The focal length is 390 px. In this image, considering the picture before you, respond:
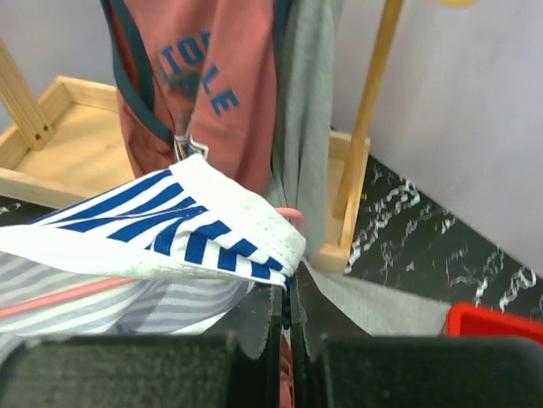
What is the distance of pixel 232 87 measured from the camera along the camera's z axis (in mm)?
329

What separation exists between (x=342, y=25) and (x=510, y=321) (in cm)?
46.7

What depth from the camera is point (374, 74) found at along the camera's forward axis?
0.40 m

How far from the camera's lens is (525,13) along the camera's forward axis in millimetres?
394

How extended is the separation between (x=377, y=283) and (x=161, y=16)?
41.9 centimetres

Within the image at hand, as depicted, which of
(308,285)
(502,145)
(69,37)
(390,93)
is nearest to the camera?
(308,285)

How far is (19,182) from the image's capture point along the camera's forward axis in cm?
58.1

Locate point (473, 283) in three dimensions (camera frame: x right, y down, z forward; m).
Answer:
(0.292, 0.115, 0.539)

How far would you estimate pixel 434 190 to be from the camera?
2.039ft

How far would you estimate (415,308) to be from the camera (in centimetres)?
50.6

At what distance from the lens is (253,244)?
4.91 inches

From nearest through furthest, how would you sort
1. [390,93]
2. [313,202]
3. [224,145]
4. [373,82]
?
[224,145] → [373,82] → [313,202] → [390,93]

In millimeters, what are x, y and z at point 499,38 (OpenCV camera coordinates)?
(256, -186, 425)

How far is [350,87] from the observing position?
0.65 meters

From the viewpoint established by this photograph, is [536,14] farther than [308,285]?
Yes

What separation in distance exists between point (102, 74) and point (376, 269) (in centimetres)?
65.3

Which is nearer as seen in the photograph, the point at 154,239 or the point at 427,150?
the point at 154,239

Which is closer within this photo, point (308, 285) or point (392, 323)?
point (308, 285)

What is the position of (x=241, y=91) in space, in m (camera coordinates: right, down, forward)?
(-0.025, -0.094, 0.330)

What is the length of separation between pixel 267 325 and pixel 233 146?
0.29 m

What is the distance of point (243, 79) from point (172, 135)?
0.17 m

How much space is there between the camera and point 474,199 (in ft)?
1.86

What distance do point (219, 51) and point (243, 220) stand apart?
0.23 meters
